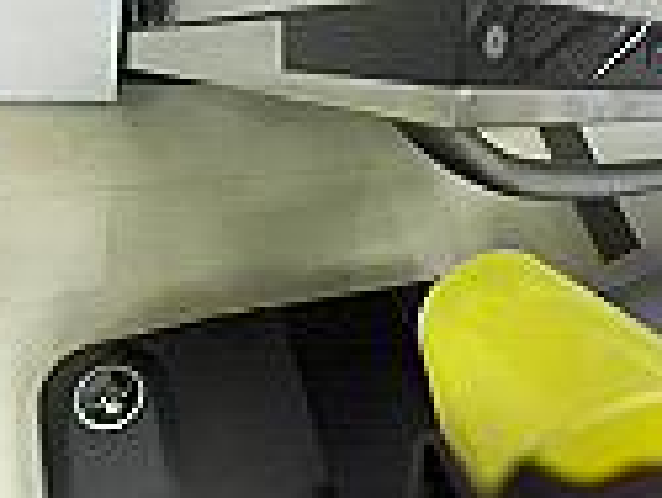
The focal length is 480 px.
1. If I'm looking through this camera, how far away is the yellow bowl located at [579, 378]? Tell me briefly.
Looks like 11.5 centimetres.
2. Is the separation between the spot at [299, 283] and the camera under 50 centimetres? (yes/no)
no
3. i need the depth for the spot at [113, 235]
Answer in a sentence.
The depth is 77.2 centimetres.
